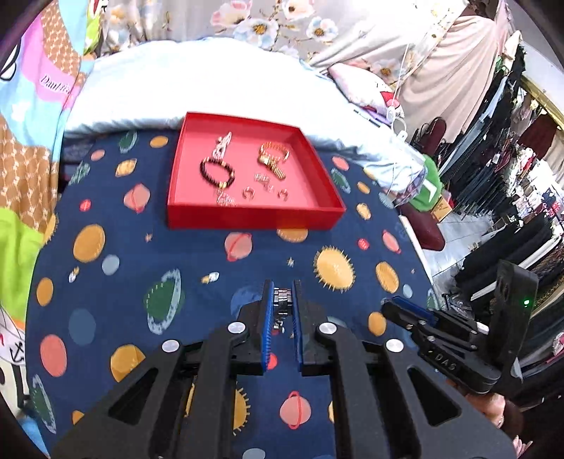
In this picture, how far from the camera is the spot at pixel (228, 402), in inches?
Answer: Depth: 1.9 inches.
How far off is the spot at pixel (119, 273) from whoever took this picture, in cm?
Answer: It's about 19.2 centimeters away.
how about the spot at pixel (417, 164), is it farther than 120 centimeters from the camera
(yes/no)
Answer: No.
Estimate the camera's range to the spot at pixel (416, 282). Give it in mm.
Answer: The camera is 352 millimeters from the spot at pixel (416, 282).
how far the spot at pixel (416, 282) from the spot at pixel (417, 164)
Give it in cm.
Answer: Estimated: 60.7 centimeters.
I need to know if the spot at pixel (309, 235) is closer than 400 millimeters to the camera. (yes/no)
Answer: Yes.
